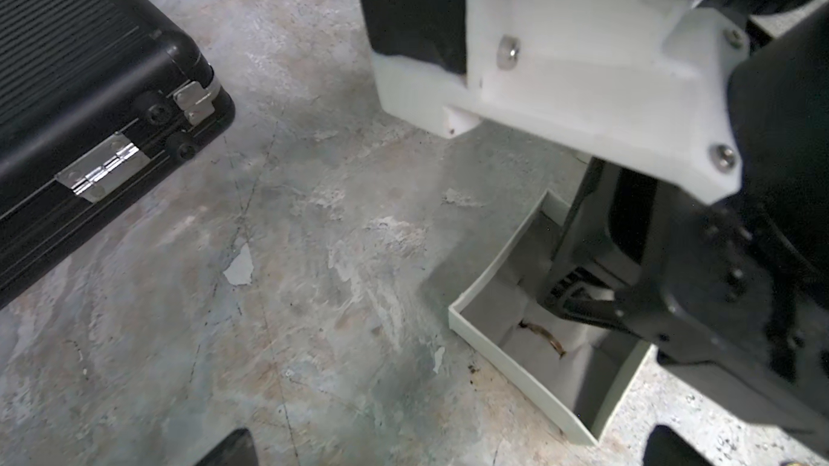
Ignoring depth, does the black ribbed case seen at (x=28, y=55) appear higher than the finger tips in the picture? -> yes
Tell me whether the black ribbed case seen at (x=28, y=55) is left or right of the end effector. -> left
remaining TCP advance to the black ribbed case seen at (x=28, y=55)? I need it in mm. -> 141
